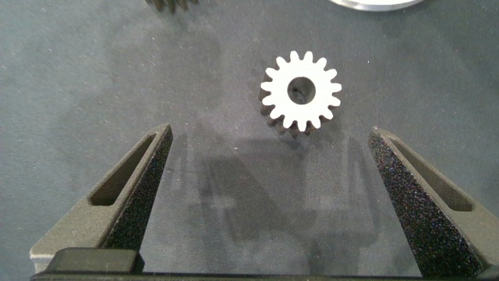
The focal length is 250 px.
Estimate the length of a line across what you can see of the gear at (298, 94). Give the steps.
Real size ≈ 3.8 cm
Opposite edges: (282, 121), (320, 58)
Size in the image = √((320 − 282)² + (121 − 58)²) = 74 px
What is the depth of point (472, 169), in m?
0.158
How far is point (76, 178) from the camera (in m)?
0.147
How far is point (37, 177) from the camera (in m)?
0.147
